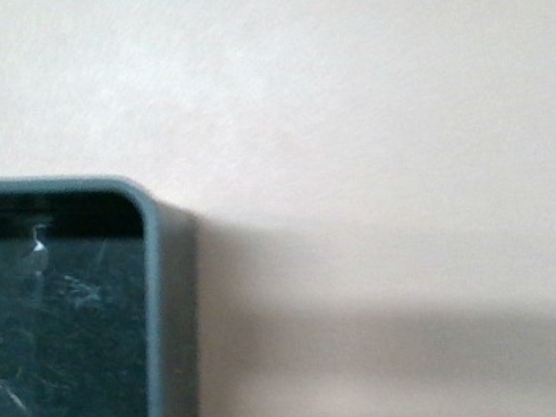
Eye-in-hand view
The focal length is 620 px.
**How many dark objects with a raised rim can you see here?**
There is one dark object with a raised rim.

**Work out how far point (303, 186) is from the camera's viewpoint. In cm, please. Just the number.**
27.5

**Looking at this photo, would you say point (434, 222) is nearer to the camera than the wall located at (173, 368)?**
No.

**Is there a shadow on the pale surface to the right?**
Yes, a soft shadow falls across the pale surface on the right.

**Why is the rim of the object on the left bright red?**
It isn't red; it's a grey-blue colour.

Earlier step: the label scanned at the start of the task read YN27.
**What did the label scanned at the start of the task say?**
The label read YN27.

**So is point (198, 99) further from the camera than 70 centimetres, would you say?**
No.

